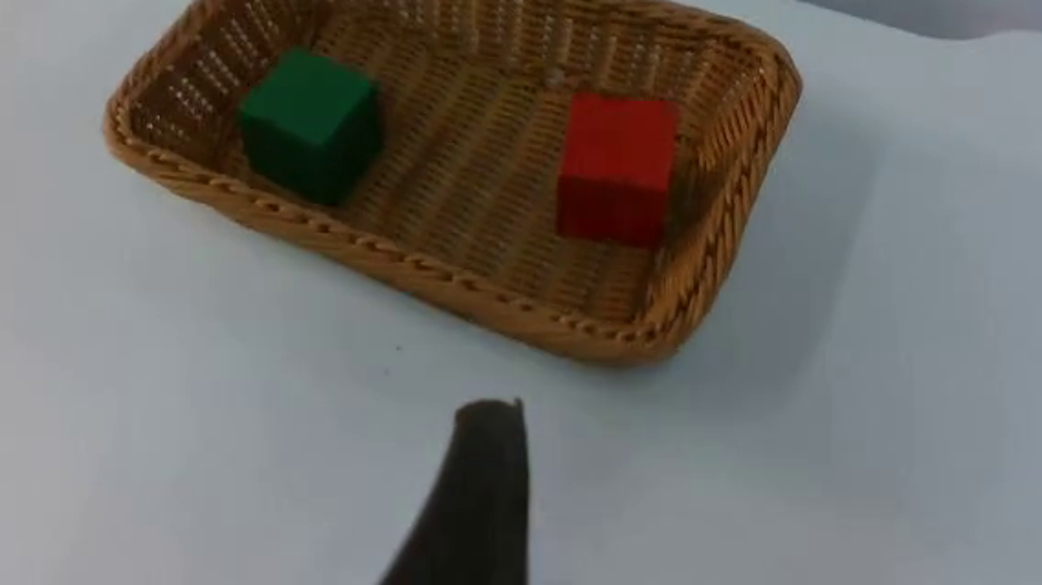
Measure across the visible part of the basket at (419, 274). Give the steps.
Physical span ≈ 29.4 cm
Edge pixels: (191, 3), (744, 227)
Apparent span = √((744 - 191)² + (227 - 3)²) = 597 px
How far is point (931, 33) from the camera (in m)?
0.653
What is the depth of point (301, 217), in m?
0.488
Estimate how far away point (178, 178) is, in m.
0.502
